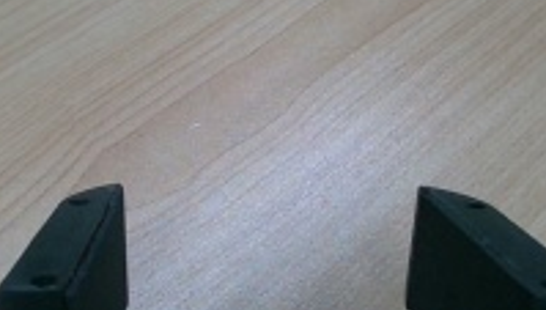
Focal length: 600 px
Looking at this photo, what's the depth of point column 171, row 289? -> 12.0 cm.
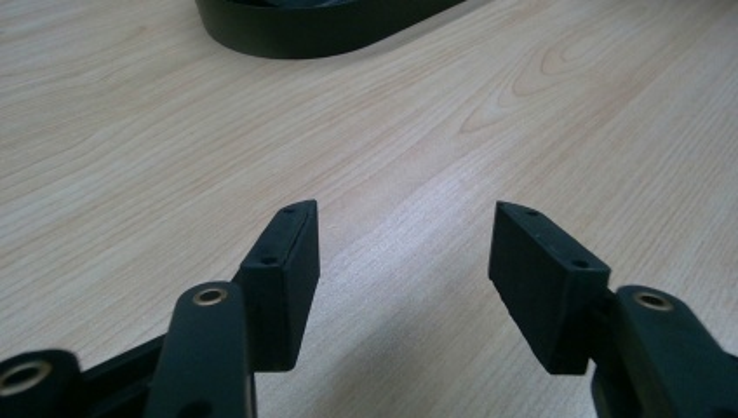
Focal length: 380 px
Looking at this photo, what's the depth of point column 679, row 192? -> 16.3 cm.
